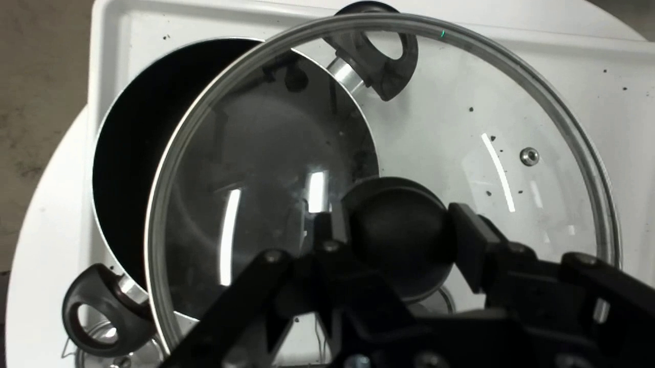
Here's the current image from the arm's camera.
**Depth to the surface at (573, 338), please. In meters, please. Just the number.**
0.081

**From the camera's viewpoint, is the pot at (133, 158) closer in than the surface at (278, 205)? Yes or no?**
No.

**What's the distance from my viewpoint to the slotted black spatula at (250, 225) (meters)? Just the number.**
Can't see any slotted black spatula.

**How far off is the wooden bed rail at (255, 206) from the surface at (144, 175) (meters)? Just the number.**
Not in view.

